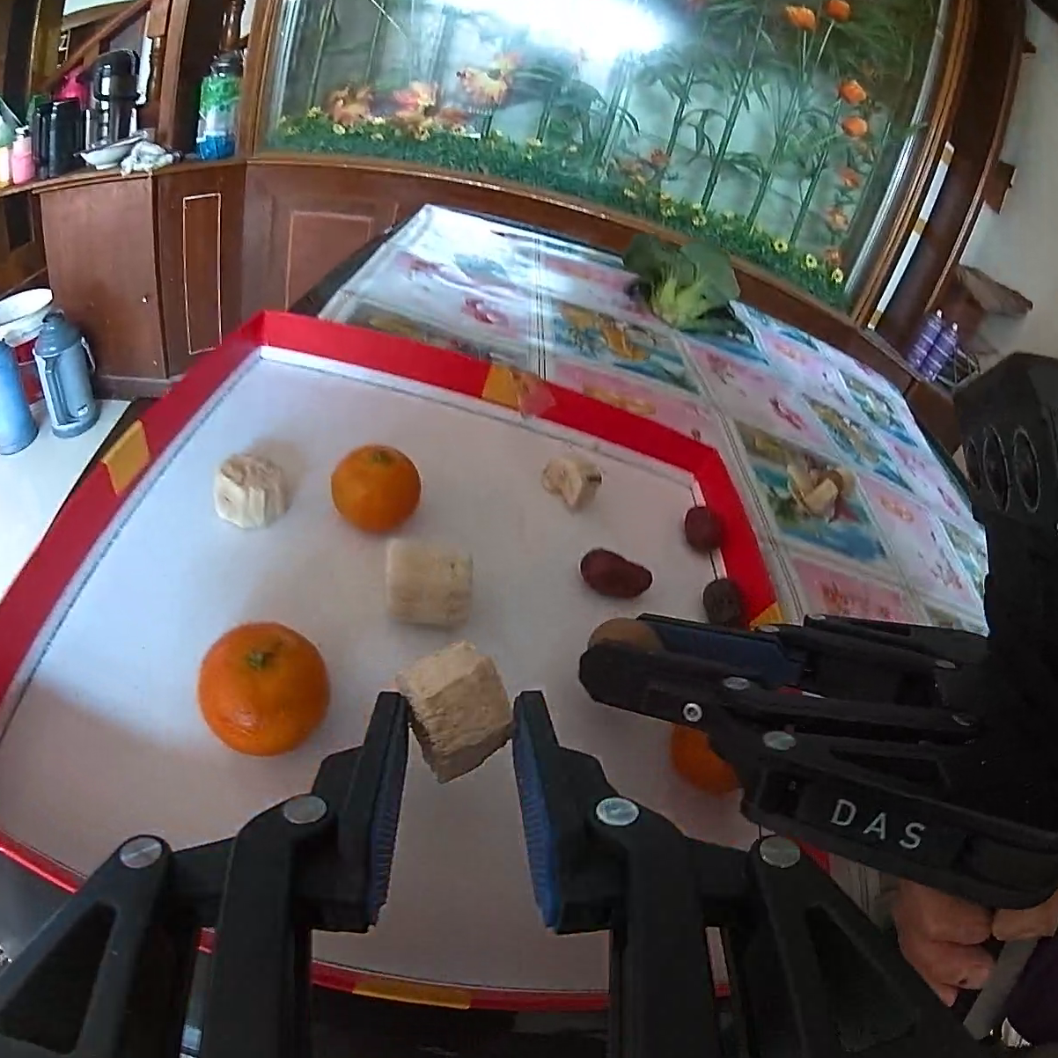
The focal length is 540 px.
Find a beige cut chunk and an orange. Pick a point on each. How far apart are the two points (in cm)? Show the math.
Beige cut chunk: at (456, 712), depth ≈ 10.9 cm
Orange: at (262, 687), depth ≈ 11.9 cm
Gap in the image plane ≈ 4.5 cm
Depth gap = 11.9 - 10.9 = 1.0 cm
Distance = √(gap in the image plane² + depth gap²) = √(4.5² + 1.0²) = 4.6 cm
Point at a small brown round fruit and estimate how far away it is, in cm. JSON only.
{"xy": [626, 630], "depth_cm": 16.6}
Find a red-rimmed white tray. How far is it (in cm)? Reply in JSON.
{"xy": [49, 558], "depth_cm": 13.3}
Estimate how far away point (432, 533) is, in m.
0.205
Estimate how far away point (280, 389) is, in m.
0.241
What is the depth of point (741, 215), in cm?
107.3
